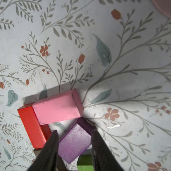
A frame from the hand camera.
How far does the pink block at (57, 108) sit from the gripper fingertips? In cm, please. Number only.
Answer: 3.9
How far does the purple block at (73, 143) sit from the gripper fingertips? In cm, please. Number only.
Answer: 4.3
